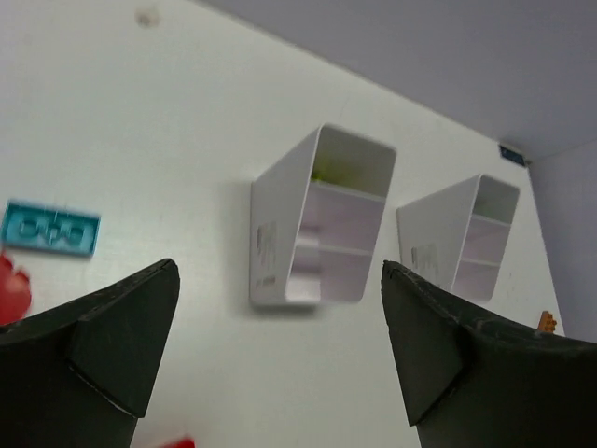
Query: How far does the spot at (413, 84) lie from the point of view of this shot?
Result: 23.6 inches
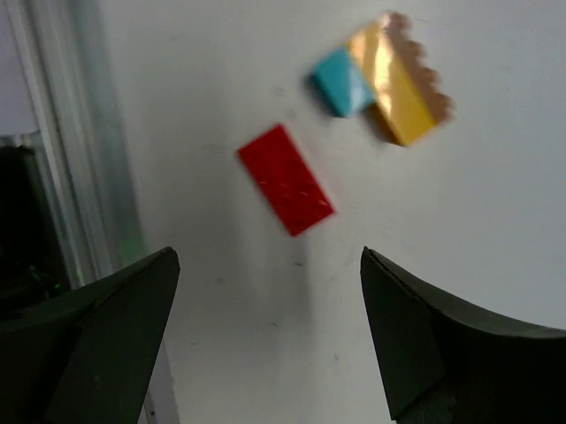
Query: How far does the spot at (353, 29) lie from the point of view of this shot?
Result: 8.0 inches
